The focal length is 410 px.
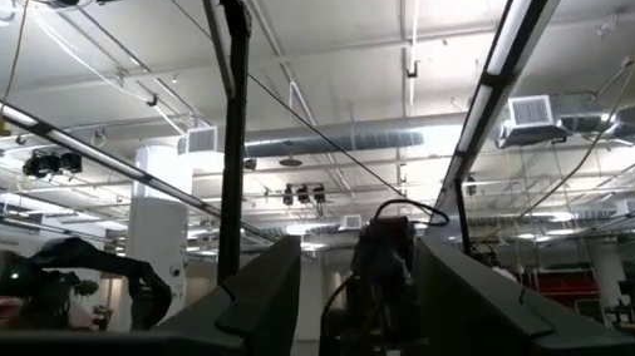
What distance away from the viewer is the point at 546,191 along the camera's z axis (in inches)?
205.26

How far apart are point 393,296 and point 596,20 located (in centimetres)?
321.2

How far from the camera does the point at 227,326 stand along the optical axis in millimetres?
60

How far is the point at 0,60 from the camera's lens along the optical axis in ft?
10.058

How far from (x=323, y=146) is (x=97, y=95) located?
6.734ft

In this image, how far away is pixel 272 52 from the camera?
3.177m

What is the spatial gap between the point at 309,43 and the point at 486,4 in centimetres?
125.6

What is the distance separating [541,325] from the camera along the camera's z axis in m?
0.061

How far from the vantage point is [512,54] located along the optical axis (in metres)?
1.968

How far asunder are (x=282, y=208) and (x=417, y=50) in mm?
3036

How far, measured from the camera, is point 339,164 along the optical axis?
16.391ft

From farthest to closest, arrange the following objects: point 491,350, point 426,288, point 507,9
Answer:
point 507,9
point 426,288
point 491,350

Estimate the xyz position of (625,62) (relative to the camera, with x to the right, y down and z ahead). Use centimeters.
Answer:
(251.8, -94.8, 330.8)

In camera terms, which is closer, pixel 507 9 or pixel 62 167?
pixel 507 9

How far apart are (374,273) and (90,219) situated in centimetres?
613.4

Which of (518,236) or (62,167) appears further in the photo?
(518,236)

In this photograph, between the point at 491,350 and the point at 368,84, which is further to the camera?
the point at 368,84

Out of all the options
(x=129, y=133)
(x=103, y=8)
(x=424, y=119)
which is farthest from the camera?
(x=129, y=133)

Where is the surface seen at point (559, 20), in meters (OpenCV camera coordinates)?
(1.699, -1.107, 2.856)

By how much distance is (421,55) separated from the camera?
3.267 meters

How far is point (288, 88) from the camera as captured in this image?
12.008 feet

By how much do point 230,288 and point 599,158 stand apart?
5.753 m

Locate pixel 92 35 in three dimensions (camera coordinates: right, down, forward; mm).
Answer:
(-1604, -1014, 2919)
